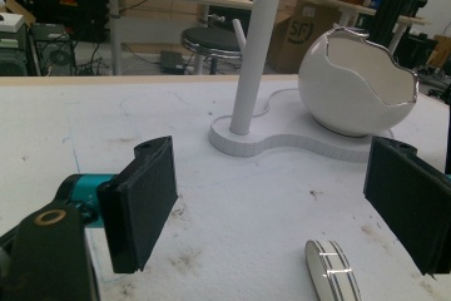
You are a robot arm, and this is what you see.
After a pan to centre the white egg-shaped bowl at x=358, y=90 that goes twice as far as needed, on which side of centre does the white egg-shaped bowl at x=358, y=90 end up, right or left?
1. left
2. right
1.
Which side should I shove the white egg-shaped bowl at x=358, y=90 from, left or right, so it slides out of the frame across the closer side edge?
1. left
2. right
1.
